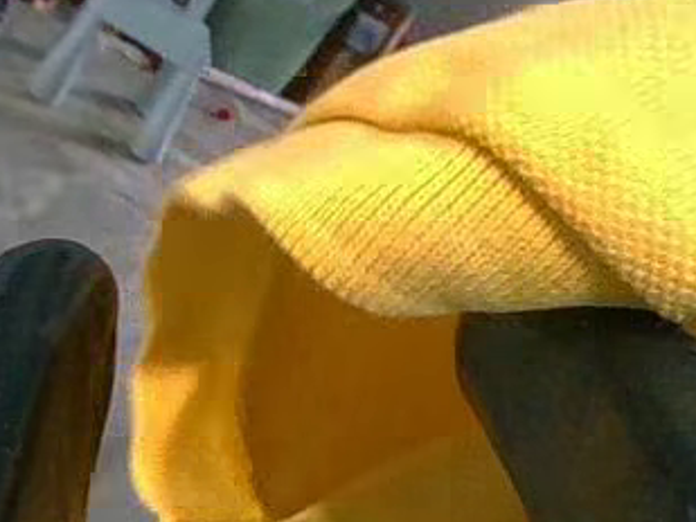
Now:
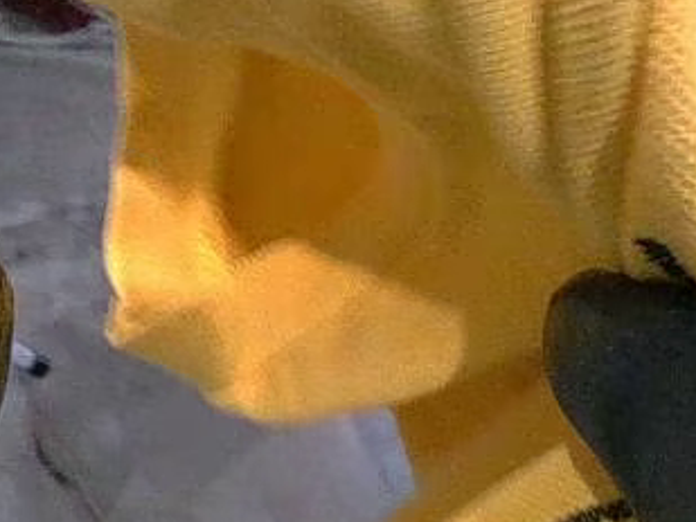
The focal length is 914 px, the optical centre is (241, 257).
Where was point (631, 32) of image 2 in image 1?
moved
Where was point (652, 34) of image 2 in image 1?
moved
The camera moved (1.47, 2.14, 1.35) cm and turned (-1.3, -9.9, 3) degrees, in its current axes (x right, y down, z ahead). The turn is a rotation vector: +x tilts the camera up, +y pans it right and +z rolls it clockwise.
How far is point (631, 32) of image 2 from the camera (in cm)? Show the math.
In image 1: it moved, so can't triangulate
Estimated depth: about 7.4 cm
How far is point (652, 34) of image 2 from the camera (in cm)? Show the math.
In image 1: it moved, so can't triangulate
Estimated depth: about 7.3 cm
